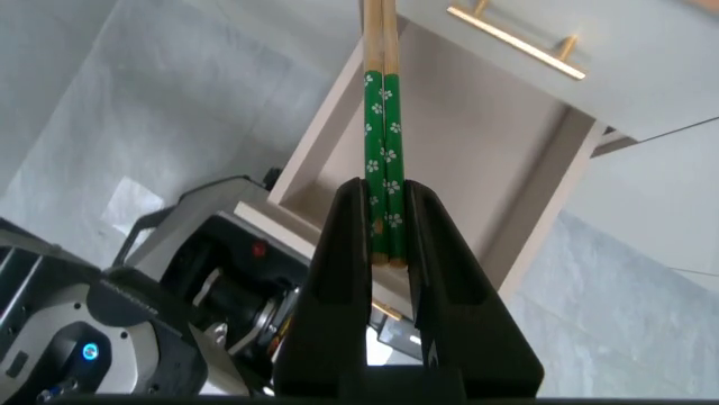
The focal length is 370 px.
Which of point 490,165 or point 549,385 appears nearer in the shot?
point 490,165

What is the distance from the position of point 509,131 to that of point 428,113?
14.9 centimetres

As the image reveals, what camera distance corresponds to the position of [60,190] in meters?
1.173

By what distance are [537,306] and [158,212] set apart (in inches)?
39.84

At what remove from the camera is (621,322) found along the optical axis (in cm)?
96.2

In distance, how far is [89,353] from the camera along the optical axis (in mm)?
278

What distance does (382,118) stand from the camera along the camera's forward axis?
5.53 inches

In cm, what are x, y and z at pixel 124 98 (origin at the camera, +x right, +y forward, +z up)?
(-73.8, 115.4, 32.6)

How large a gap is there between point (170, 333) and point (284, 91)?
931 millimetres

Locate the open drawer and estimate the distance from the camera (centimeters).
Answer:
(449, 158), 66.5 centimeters

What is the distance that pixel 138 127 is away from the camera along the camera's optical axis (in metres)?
1.146

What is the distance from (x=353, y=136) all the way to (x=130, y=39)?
0.958m

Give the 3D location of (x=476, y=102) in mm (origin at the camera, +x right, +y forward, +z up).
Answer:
(218, 667, 179)

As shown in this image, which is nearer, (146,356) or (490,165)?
(146,356)

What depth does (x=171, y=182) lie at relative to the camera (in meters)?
1.129

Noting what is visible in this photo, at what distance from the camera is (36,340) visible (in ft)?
0.916

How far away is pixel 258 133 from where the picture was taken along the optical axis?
3.608 feet
